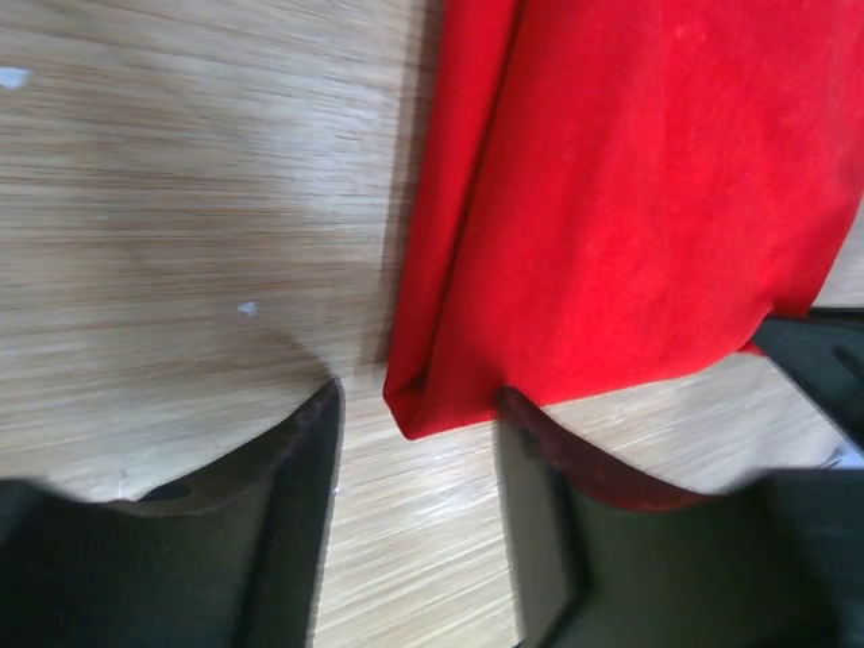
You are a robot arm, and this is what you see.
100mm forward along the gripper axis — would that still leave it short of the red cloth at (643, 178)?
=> no
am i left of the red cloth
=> yes
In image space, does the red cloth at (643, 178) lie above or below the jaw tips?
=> above
